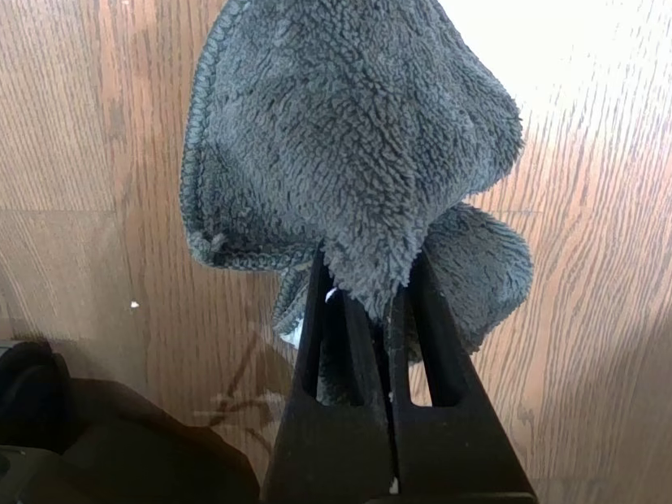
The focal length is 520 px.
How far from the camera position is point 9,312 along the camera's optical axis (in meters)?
0.51

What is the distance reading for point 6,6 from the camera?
400 millimetres

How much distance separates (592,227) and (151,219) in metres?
0.39

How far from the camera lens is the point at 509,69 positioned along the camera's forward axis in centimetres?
41.5

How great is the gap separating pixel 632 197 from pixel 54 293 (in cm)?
53.9

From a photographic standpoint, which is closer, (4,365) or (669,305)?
(4,365)

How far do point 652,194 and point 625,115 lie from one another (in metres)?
0.08

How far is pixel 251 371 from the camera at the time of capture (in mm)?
526

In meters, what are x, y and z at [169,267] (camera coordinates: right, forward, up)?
(-0.157, 0.483, -0.013)

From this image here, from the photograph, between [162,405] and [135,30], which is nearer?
[135,30]

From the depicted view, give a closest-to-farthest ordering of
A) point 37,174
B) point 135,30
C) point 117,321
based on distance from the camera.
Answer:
point 135,30 < point 37,174 < point 117,321

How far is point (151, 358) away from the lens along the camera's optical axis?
1.713 ft

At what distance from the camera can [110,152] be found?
0.44m

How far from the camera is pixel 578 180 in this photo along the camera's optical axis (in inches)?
17.74

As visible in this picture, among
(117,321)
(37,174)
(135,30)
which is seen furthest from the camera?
(117,321)

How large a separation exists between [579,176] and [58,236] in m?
0.47

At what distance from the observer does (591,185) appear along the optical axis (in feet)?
1.49

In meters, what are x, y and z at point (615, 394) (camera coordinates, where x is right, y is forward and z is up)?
(0.287, 0.540, -0.147)

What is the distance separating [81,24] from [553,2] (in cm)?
36.3

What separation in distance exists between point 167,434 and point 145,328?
0.397 ft

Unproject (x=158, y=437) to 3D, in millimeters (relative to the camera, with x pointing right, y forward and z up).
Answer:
(-180, 517, -186)

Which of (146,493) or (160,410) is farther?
(160,410)

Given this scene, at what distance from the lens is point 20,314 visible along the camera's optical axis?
50.6 cm
